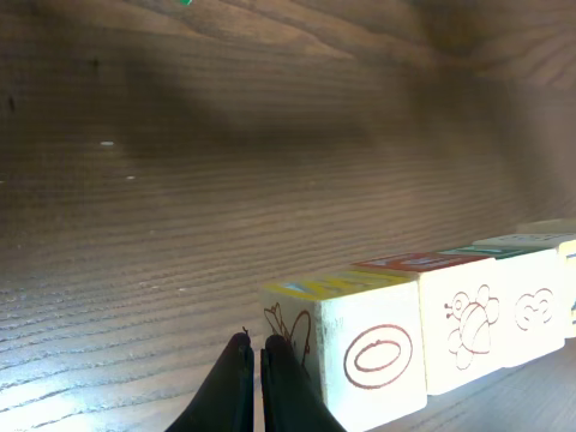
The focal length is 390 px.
point x=166, y=252 distance to camera - 18.1 centimeters.
measured distance point x=286, y=46 to point x=251, y=325 - 15.9 centimeters.
point x=317, y=309 z-depth - 8.2 centimeters.
